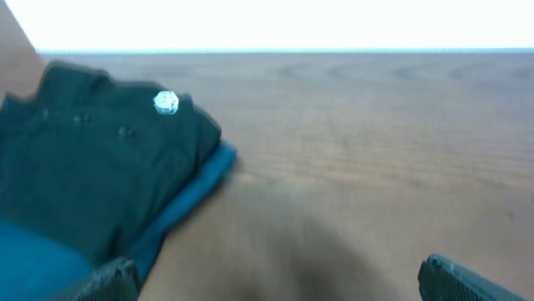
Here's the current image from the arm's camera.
The axial distance from the jaws to the blue garment seen at (34, 266) is 7.7cm.
Compared with the jaws, the blue garment seen at (34, 266) is off to the left.
The sideways and vertical offset from the gripper's axis to the small white logo is 10.7cm to the left and 0.6cm up.
The left/right displacement of the plain black garment seen at (93, 157) relative to the tool tip is 14.4cm to the left.
Depth-wise, along the approach, the small white logo lies in front of the fingers by 20.4cm.
